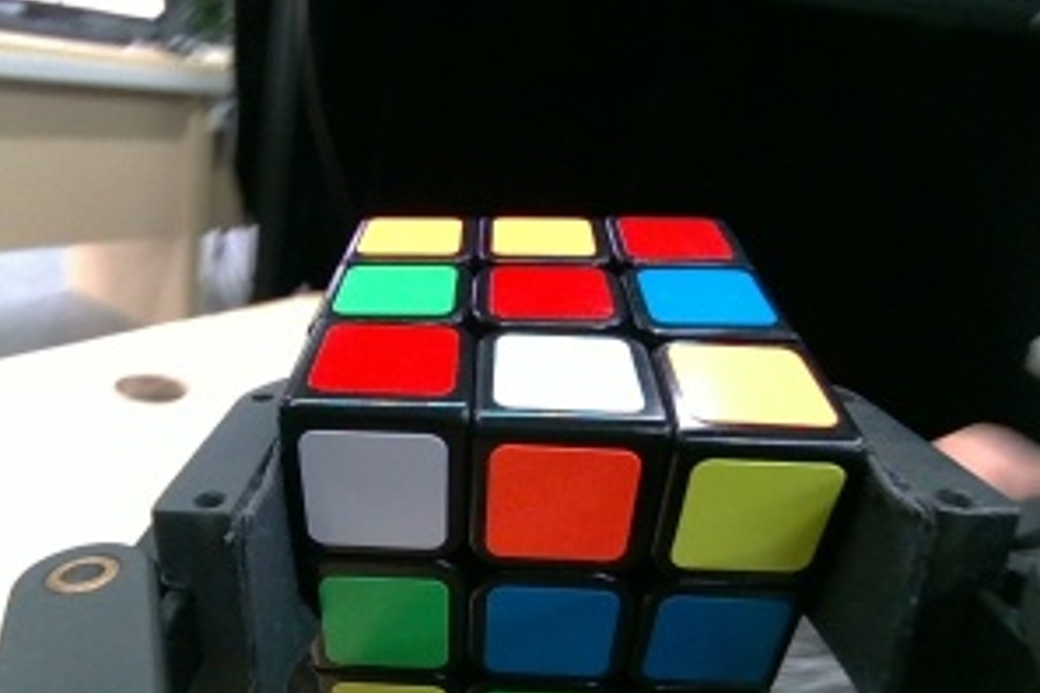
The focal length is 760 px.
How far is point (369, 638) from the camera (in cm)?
9.7
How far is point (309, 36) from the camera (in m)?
1.402
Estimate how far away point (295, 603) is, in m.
0.092
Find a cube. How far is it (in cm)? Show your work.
Pixel: (565, 505)
Endpoints: (288, 493), (849, 493)
Size in the image = 849 - 288 = 561 px
Real size ≈ 6.2 cm
Depth = focal length * real size / size in the image = 760 * 6.2 / 561 = 8.4 cm
